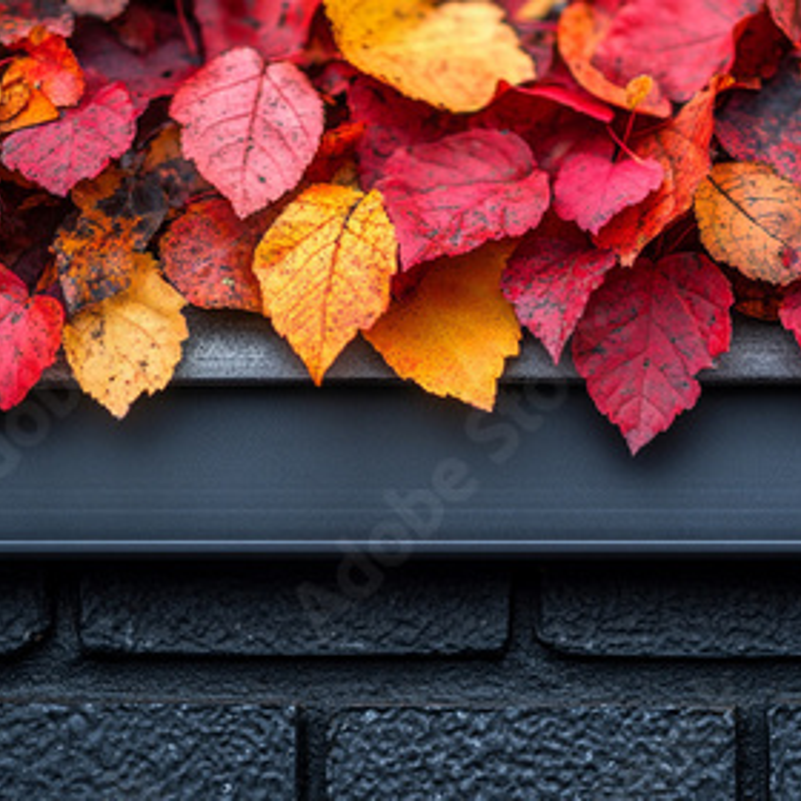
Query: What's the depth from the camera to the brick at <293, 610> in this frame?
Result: 77.1cm
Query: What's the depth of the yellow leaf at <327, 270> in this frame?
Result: 67.6cm
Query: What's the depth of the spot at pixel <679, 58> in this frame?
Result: 73.2cm
